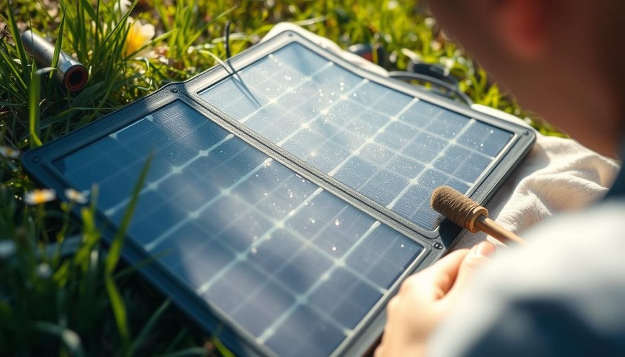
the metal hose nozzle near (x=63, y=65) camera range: 93.0 centimetres.
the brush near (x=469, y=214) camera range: 81.0 centimetres.
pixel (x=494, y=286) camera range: 58.8 centimetres.
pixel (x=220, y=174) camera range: 84.6 centimetres.
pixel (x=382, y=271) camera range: 78.5 centimetres.
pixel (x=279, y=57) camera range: 104.1 centimetres.
